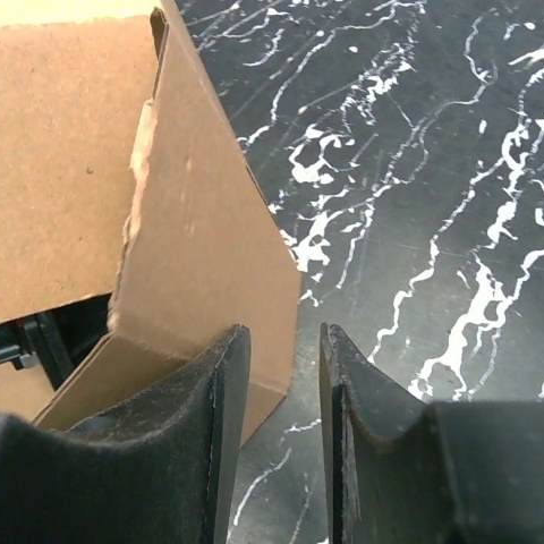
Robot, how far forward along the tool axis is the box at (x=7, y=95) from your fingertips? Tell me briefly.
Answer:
About 1.6cm, forward only.
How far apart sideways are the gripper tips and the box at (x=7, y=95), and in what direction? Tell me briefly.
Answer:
Probably 5.7cm to the left.
